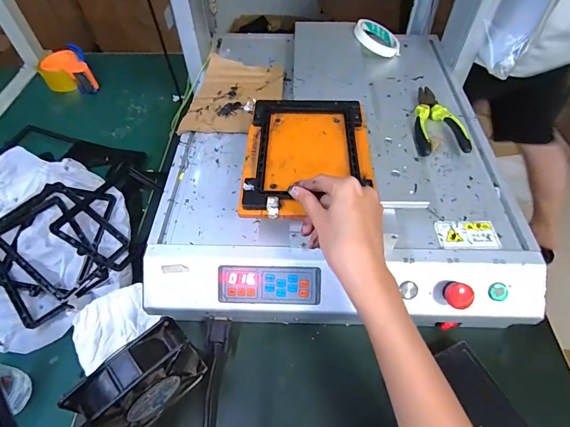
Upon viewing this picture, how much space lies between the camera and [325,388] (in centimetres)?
42.5

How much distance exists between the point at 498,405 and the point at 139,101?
2.819ft

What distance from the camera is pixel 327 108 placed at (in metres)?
0.477

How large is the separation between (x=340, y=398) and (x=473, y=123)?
43.9 cm

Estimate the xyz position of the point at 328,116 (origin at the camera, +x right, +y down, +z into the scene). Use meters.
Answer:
(0.060, -0.133, 0.473)

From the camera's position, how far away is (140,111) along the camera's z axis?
0.779 metres

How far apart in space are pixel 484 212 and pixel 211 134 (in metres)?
0.389

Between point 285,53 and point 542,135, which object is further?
point 542,135

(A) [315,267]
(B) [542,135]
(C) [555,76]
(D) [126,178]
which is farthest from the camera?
(B) [542,135]

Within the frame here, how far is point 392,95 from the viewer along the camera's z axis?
58.5cm

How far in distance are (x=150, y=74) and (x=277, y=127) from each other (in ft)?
1.741

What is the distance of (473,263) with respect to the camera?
394 mm

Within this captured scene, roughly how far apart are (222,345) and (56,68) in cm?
75.7

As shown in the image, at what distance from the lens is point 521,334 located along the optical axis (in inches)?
17.68

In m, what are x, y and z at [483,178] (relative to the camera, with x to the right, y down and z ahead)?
(0.269, -0.048, 0.470)

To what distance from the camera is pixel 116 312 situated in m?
0.455

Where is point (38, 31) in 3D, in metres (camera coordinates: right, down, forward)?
(-1.293, -0.953, 1.817)

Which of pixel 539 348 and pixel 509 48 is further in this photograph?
pixel 509 48

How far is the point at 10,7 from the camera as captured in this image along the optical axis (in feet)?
2.654

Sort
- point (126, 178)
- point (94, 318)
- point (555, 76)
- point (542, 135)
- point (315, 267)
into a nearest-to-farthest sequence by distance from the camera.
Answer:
point (315, 267)
point (94, 318)
point (126, 178)
point (555, 76)
point (542, 135)

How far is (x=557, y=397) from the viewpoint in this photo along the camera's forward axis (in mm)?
416

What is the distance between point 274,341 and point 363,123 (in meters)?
0.313

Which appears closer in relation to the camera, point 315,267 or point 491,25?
point 315,267
